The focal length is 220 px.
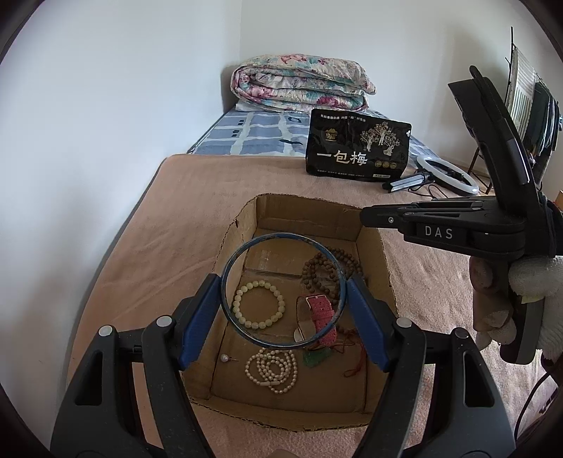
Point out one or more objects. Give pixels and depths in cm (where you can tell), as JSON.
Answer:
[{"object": "open cardboard box", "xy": [310, 208], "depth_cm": 30.0}, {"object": "pale bead bracelet", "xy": [259, 305]}, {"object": "clothes rack", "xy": [528, 88]}, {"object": "pink watch strap", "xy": [322, 314], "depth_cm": 17.3}, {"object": "folded floral quilt", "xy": [299, 83], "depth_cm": 91.9}, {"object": "thin blue bangle", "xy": [282, 236]}]

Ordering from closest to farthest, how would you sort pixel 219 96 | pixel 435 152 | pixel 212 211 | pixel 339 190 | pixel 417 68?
pixel 212 211, pixel 339 190, pixel 219 96, pixel 417 68, pixel 435 152

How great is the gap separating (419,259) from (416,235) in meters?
0.241

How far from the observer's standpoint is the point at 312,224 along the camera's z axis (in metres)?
0.314

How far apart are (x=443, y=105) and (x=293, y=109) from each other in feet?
4.805

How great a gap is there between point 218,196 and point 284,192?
0.412 feet

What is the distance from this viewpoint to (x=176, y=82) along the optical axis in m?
0.453

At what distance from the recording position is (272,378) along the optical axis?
167mm

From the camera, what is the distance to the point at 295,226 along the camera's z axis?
319 millimetres

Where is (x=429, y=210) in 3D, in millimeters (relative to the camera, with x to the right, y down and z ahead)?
(100, -7, 123)

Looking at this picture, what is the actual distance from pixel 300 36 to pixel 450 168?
1258mm

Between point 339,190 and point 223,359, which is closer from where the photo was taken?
point 223,359

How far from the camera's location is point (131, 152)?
13.11 inches

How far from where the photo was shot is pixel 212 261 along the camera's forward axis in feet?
0.913

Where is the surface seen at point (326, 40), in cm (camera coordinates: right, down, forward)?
(30.7, -124.7, 108.6)

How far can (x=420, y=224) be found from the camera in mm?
108

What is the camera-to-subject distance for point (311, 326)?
0.212 m

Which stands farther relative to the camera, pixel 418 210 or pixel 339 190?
pixel 339 190
